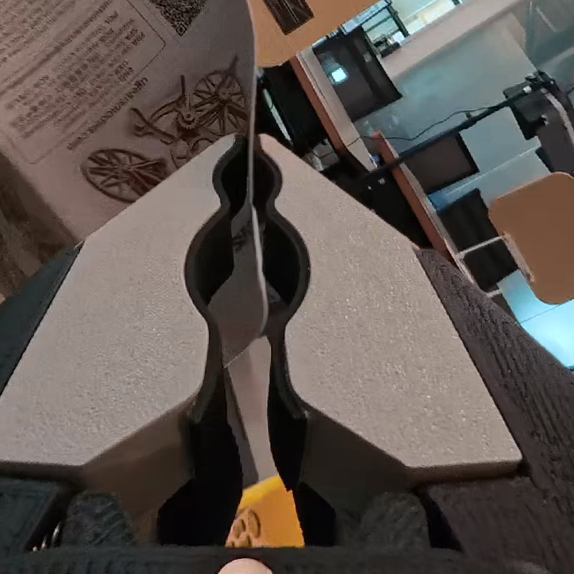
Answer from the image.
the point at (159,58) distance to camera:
16 cm.
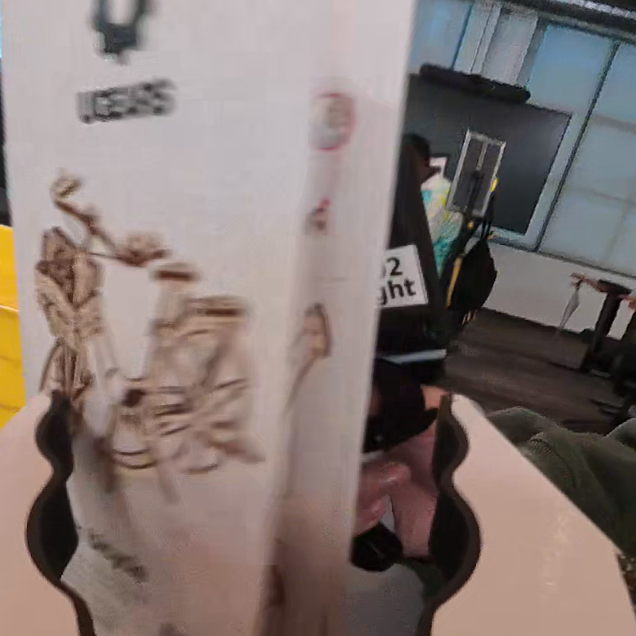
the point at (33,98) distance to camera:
13 cm.
